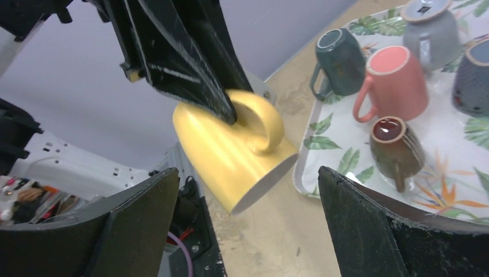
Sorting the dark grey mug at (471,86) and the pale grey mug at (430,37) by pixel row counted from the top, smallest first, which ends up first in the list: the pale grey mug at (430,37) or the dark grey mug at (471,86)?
the pale grey mug
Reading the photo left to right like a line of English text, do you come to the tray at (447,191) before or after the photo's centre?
after
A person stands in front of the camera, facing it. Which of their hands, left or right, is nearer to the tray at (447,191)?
left
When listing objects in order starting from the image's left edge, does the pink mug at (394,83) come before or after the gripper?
after
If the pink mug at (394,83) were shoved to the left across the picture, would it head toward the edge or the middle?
the middle
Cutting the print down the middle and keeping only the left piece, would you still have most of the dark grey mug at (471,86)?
no
